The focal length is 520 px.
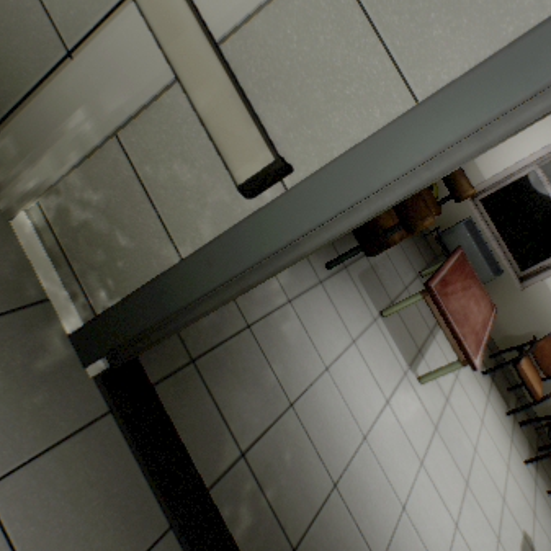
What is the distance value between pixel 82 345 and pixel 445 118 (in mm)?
1624

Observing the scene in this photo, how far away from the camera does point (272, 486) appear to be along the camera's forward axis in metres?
2.69

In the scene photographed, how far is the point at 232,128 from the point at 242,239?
1.17 ft

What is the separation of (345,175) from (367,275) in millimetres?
3153

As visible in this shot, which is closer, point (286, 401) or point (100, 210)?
point (100, 210)

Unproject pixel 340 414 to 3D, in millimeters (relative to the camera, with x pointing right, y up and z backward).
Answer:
(436, -855, -3374)

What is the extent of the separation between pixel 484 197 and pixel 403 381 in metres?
3.00

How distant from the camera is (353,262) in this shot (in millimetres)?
4497

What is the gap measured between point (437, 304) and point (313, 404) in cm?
150

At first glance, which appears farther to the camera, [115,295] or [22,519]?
[115,295]

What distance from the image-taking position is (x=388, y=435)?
3685mm

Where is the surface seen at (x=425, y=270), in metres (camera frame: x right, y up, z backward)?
(1.67, 0.06, -5.60)

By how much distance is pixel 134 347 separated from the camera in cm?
210

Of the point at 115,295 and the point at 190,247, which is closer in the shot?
the point at 190,247

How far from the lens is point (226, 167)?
5.45ft

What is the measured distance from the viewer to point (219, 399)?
8.78 feet

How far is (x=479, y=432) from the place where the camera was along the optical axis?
16.2 ft

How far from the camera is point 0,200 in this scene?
223 cm

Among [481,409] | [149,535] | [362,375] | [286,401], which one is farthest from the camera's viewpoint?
[481,409]

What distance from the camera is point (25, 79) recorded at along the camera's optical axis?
2.05 m

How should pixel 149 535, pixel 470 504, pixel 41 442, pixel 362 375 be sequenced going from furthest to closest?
pixel 470 504 → pixel 362 375 → pixel 149 535 → pixel 41 442

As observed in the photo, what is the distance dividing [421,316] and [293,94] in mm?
3951

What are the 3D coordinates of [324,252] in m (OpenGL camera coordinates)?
(0.41, 0.20, -4.16)
